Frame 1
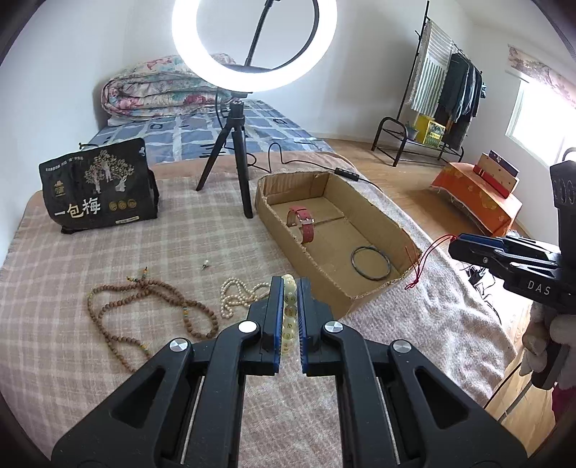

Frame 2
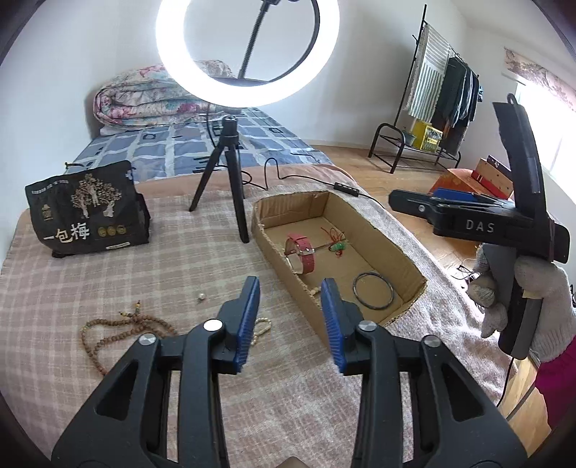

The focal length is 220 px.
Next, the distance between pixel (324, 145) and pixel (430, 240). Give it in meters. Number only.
1.31

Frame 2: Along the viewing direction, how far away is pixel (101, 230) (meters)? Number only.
0.26

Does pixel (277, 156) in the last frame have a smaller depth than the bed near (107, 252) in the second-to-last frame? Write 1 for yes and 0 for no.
0

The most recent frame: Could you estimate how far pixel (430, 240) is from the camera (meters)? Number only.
1.07

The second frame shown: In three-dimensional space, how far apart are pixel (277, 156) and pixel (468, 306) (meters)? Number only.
0.69

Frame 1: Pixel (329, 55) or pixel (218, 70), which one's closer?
pixel (218, 70)

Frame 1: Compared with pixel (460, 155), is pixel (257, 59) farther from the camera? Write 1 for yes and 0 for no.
0

